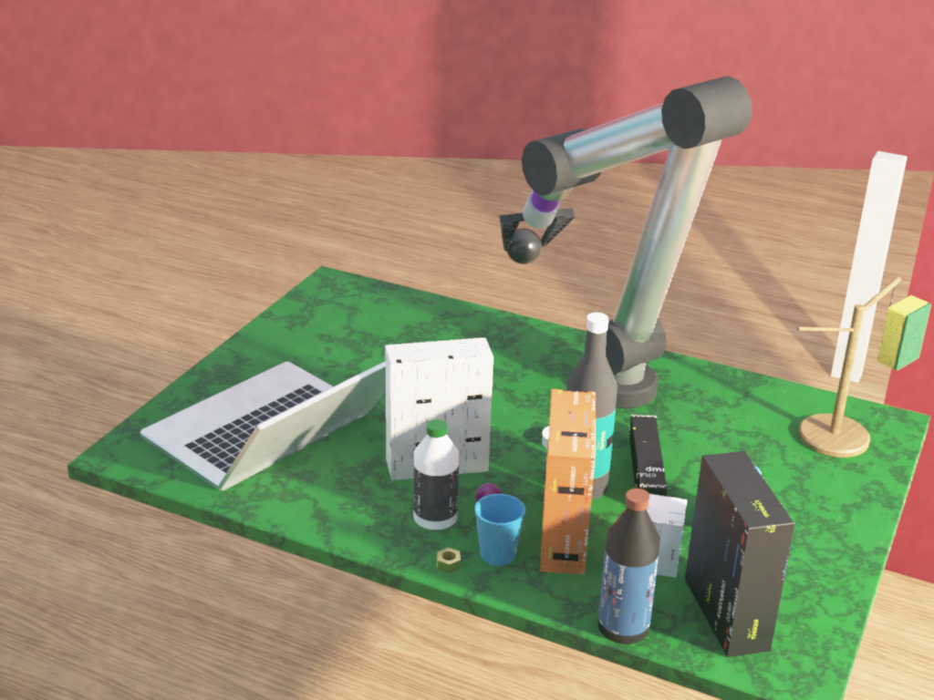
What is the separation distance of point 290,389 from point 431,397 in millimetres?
363

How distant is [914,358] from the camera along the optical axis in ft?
7.262

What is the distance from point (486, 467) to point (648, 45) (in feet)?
10.768

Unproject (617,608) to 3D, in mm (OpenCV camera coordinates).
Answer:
(199, 340, 1747)

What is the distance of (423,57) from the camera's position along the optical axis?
5.059 meters

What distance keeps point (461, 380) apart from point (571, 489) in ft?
0.925

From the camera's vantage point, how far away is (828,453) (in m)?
2.161

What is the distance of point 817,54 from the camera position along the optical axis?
5034 millimetres

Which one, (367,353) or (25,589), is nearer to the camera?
(367,353)

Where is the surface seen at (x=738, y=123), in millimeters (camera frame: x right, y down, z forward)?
(399, -333, 1951)

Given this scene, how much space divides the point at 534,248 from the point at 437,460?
0.620 metres

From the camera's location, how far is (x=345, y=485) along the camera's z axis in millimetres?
2065

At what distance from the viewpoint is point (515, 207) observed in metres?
4.876

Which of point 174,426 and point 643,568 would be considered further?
point 174,426

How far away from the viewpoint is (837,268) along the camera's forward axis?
451.0cm

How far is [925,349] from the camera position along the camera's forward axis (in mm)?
2845

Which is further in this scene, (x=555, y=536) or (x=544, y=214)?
(x=544, y=214)
